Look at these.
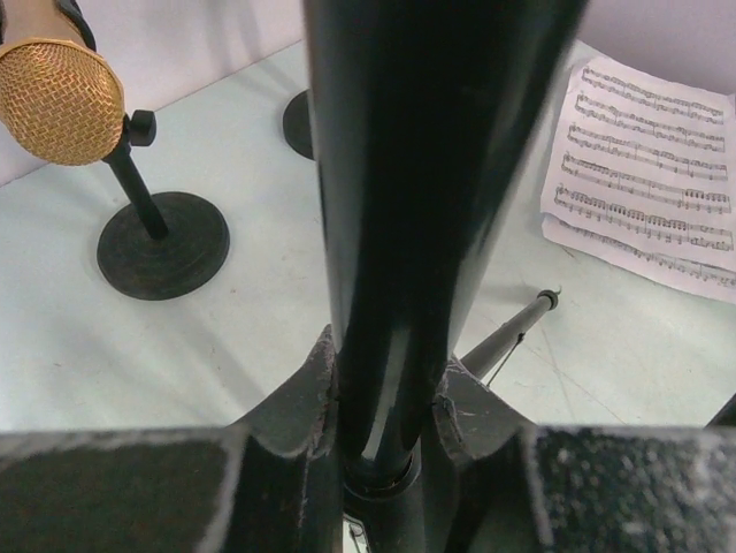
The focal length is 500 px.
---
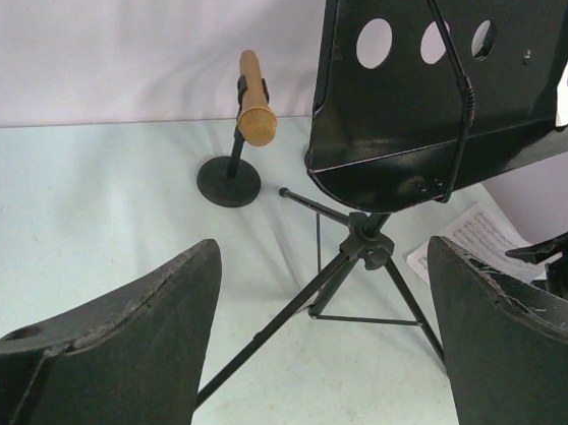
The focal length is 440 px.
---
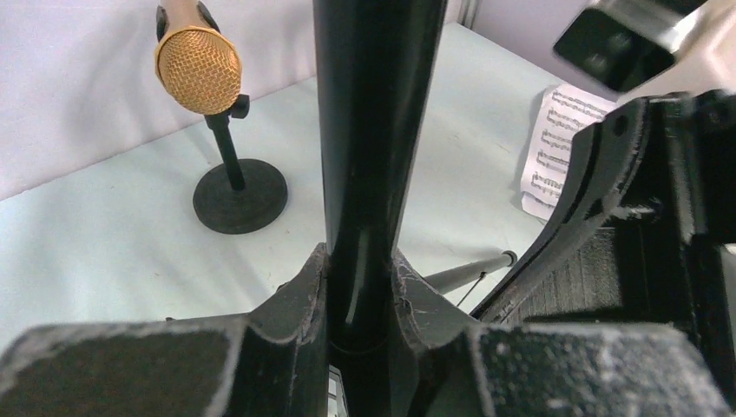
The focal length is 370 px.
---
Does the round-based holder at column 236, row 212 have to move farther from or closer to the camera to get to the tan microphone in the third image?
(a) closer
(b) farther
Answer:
(a)
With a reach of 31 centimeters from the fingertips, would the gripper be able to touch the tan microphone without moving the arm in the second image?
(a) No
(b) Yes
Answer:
(a)
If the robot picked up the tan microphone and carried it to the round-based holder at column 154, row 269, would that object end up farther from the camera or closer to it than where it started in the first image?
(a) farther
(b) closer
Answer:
(a)
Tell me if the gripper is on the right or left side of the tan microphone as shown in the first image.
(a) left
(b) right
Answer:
(b)
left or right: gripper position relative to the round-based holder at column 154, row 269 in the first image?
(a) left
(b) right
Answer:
(b)
